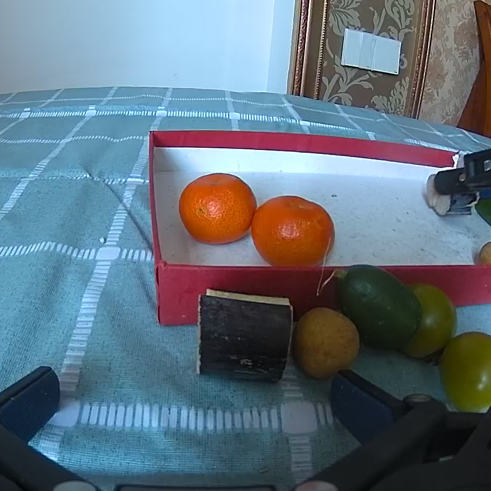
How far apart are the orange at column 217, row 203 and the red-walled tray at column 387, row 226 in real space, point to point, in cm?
13.9
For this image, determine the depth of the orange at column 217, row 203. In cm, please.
21.9
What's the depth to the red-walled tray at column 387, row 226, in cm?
27.5
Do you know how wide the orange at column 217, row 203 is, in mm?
42
